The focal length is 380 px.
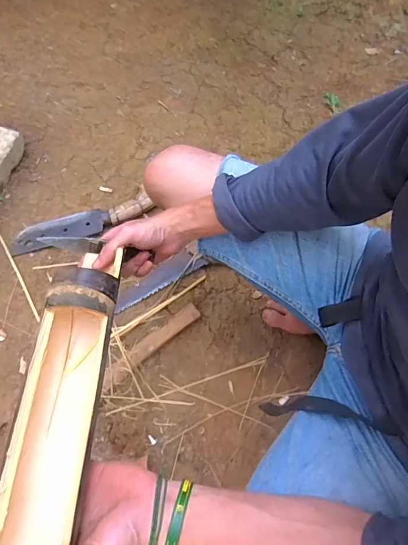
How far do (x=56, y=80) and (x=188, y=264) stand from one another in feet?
2.356

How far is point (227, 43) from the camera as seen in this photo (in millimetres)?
1087

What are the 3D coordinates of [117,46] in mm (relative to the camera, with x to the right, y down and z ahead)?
(-270, -710, 1118)

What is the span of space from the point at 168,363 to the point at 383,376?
453 millimetres

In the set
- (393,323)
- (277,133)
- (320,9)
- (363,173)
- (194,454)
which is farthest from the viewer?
(320,9)

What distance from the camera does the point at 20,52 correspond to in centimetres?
113.8

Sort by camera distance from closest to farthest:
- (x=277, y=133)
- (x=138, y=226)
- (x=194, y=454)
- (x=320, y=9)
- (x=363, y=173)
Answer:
1. (x=363, y=173)
2. (x=138, y=226)
3. (x=194, y=454)
4. (x=277, y=133)
5. (x=320, y=9)

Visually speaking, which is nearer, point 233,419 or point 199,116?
point 233,419

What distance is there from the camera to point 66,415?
0.446 meters

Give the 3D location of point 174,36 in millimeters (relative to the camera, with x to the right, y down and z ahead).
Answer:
(-94, -748, 1115)

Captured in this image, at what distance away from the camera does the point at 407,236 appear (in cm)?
33.7

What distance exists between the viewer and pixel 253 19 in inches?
44.16

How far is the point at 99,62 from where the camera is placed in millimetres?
1097

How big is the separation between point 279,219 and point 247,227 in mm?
46

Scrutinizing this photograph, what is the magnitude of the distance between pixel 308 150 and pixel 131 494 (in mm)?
411

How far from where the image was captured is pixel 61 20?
117.4cm

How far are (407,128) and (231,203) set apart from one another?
241mm

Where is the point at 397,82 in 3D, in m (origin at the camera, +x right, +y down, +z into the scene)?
(0.566, -0.557, 1.024)

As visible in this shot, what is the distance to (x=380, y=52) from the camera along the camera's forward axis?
3.411ft

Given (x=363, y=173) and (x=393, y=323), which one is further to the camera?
(x=393, y=323)

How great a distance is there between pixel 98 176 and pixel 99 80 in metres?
0.343

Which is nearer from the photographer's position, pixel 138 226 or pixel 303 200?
pixel 303 200

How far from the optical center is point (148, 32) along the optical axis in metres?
1.139
